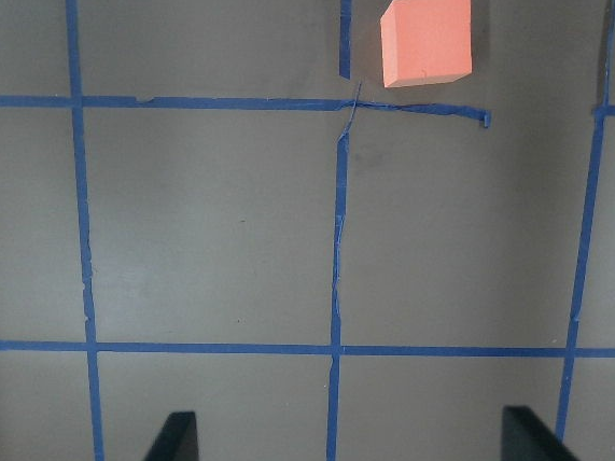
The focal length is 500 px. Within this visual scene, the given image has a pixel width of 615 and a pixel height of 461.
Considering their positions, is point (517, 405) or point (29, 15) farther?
point (517, 405)

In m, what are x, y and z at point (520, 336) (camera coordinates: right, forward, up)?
(0.214, 0.498, -0.106)

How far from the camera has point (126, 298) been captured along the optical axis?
491 mm

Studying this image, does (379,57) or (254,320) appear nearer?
(379,57)

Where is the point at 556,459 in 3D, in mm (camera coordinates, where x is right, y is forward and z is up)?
(58, 114, -53)

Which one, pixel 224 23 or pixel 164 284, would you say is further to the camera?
pixel 164 284

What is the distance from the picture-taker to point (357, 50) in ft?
1.49

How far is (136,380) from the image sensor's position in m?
0.51

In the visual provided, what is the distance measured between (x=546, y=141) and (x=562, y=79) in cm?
5.7

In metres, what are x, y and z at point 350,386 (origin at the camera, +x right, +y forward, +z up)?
(0.044, 0.507, -0.159)

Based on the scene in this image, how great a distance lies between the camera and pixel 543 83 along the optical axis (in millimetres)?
458

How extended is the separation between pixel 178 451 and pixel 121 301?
39.9 cm

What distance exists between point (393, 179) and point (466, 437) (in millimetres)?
282

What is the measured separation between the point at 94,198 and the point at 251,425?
277mm

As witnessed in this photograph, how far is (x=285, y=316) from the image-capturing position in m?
0.49

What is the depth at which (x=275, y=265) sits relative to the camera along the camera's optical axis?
19.13 inches

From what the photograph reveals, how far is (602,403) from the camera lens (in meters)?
0.51

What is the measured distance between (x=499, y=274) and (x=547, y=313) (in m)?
0.07

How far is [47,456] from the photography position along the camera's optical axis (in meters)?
0.52

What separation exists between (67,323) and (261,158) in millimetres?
254

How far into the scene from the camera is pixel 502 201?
0.48 meters
